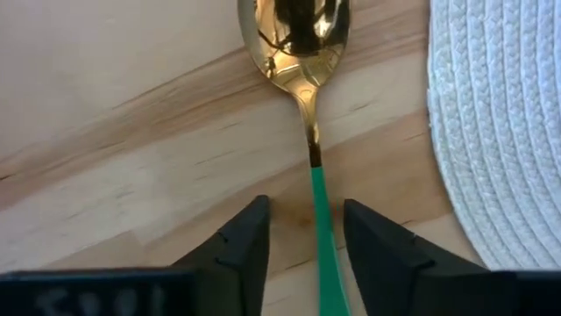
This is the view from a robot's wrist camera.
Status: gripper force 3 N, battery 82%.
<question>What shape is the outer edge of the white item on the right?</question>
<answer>Curved, like part of a circle</answer>
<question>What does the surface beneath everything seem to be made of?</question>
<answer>It seems to be made of wood.</answer>
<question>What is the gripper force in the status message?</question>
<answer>The gripper force is 3 N.</answer>
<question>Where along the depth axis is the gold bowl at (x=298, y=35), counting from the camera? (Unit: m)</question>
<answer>0.085 m</answer>
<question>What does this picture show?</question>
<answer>A gold spoon with a green handle lies on a wooden surface beside a white textured mat, with black gripper fingers at the bottom edge.</answer>
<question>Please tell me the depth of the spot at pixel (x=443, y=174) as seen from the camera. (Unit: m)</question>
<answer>0.099 m</answer>
